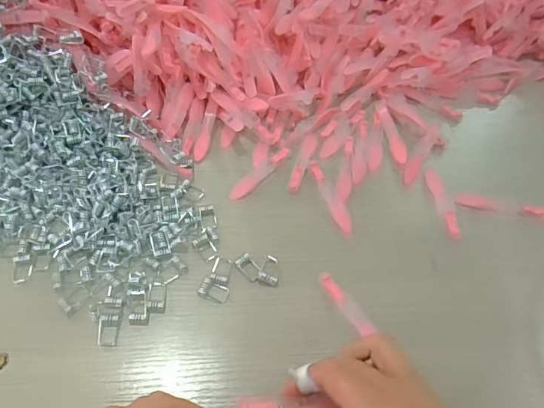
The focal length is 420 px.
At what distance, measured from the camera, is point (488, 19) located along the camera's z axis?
508 mm

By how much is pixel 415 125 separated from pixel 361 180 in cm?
9.3

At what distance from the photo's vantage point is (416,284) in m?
0.358

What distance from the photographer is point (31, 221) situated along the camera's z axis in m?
0.338

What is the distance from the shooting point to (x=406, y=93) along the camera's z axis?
1.575 feet

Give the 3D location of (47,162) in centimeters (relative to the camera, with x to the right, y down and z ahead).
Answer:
(-20.1, -3.8, 36.2)

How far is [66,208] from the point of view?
1.129 ft

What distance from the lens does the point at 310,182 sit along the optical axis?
399 millimetres

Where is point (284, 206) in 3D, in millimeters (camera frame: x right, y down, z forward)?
(11, 3, 383)

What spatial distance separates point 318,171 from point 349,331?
154 millimetres

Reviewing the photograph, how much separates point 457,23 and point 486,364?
372 mm

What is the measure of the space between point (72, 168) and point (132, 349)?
0.171 m

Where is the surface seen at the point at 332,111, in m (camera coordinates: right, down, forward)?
(0.061, -0.095, 0.443)

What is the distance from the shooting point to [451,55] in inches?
19.25

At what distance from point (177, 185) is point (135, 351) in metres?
0.150

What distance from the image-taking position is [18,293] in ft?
1.009

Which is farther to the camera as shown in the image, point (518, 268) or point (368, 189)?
point (368, 189)

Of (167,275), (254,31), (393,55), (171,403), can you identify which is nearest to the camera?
(171,403)

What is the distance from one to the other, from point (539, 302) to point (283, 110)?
0.276 m

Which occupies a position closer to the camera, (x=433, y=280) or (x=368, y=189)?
(x=433, y=280)

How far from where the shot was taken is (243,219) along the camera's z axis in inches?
14.56

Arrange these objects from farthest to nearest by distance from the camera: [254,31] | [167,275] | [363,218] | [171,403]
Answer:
[254,31] → [363,218] → [167,275] → [171,403]

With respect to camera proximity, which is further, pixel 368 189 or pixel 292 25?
pixel 292 25
